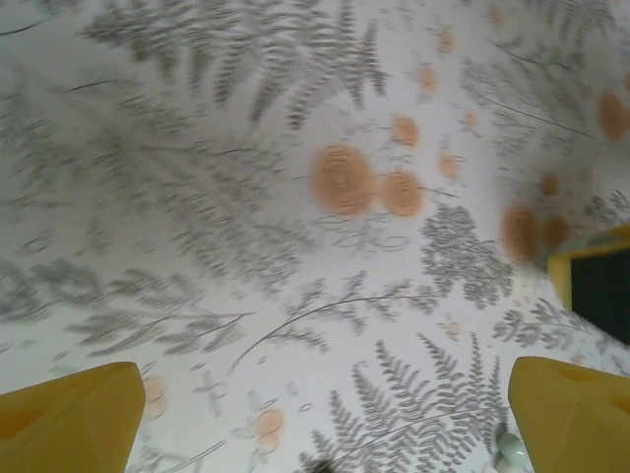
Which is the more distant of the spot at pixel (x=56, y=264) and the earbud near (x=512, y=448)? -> The earbud near (x=512, y=448), it's more distant.
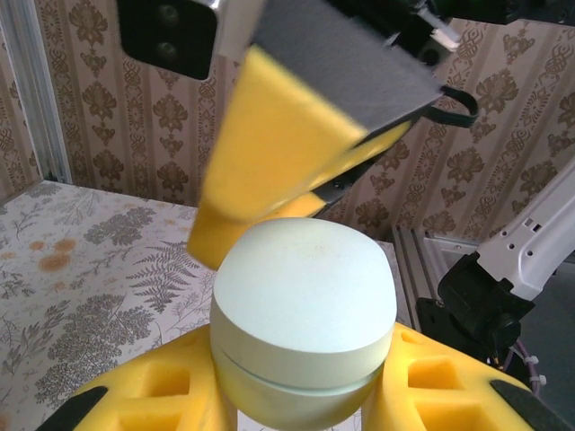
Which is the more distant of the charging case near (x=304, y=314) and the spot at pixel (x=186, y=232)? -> The spot at pixel (x=186, y=232), it's more distant.
